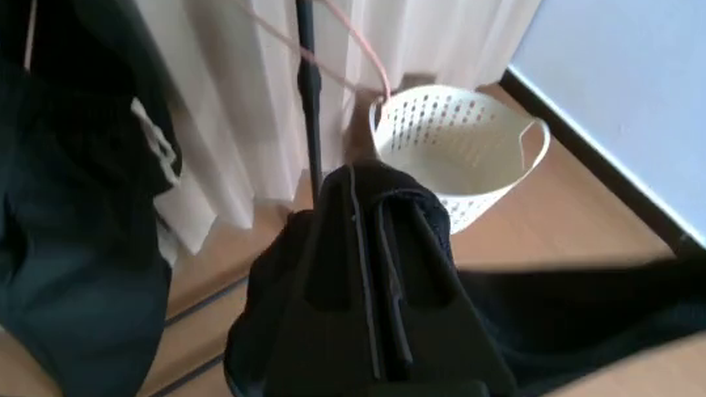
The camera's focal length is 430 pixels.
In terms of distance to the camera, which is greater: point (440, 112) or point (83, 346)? point (440, 112)
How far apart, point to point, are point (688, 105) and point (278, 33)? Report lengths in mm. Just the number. 1060
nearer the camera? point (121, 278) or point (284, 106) point (121, 278)
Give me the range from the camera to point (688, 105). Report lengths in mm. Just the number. 1154
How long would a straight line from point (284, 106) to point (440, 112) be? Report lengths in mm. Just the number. 501
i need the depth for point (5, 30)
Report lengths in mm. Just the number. 362
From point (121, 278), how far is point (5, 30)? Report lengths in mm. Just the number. 242
